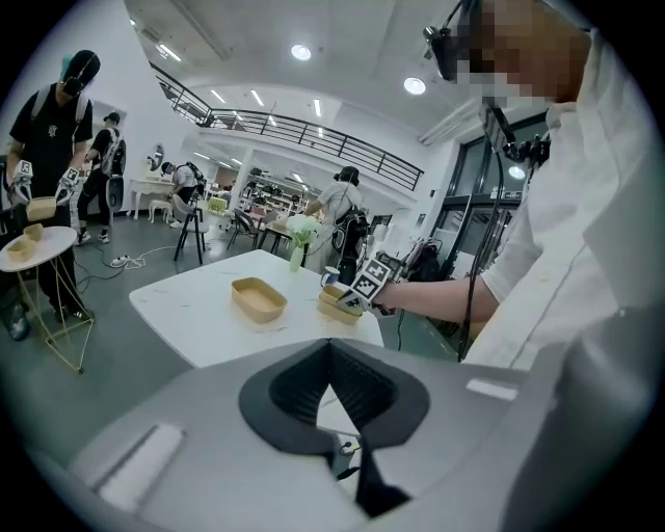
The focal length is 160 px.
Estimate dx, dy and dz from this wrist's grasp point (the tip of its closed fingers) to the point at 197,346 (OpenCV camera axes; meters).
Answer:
(-0.274, 0.114, 0.131)

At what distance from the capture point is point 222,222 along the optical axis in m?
3.614

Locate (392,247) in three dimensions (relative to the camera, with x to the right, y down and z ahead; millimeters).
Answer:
(1861, -483, 4439)

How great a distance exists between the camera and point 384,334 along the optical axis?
1.904m

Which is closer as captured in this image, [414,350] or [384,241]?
[414,350]

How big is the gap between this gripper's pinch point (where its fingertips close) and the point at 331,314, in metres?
0.441

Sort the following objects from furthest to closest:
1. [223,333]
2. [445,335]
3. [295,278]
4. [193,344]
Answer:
1. [445,335]
2. [295,278]
3. [223,333]
4. [193,344]

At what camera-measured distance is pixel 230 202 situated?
13.741 feet

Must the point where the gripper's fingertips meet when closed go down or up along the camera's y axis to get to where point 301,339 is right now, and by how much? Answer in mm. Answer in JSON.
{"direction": "down", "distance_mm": 147}

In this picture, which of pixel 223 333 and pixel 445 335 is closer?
pixel 223 333

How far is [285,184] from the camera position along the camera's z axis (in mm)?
4549

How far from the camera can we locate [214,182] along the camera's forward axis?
4552 millimetres

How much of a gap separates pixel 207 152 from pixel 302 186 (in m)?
3.718

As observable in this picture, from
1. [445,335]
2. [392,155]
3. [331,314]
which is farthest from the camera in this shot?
[392,155]

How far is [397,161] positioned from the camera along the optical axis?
4009mm

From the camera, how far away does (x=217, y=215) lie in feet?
13.340

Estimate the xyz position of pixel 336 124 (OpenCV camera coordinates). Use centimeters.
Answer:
(20.3, -413.1, 372.0)

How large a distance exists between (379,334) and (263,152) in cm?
527.8

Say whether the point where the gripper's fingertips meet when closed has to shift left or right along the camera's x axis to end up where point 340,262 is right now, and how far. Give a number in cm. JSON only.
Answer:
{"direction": "right", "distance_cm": 9.8}

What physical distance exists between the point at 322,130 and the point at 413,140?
2795 millimetres

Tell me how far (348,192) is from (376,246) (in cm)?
342.9

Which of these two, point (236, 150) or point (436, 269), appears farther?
point (236, 150)

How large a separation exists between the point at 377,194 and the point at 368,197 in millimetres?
367

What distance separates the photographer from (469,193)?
2.638 m

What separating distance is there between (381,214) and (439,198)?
2.104 metres

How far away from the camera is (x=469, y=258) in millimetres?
2343

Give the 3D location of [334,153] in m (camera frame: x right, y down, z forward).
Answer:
(0.139, -3.211, 3.991)
